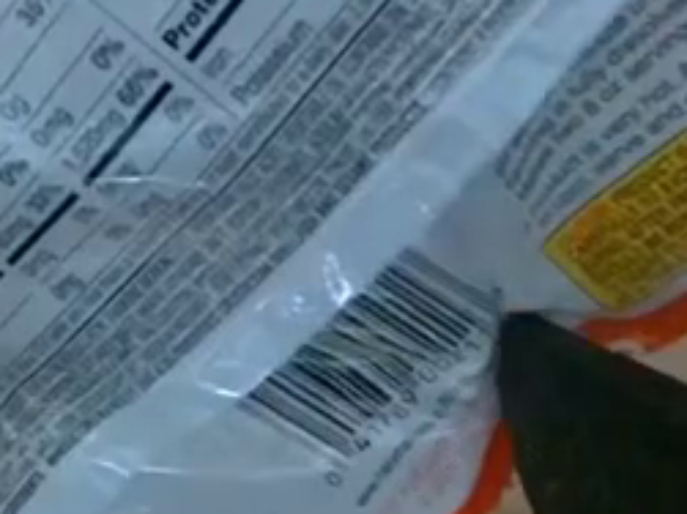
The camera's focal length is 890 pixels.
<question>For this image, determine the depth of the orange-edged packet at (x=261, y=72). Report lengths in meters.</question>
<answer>Approximately 0.092 m.</answer>
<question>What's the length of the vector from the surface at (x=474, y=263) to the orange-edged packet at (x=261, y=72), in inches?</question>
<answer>Approximately 1.3 in.</answer>
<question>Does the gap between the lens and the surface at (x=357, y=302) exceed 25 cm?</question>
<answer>No.</answer>
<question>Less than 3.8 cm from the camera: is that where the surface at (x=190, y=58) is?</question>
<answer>No.</answer>
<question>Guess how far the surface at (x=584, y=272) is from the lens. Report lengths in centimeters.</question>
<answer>Approximately 10.9 cm.</answer>
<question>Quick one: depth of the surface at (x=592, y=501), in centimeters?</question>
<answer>Approximately 9.4 cm.</answer>
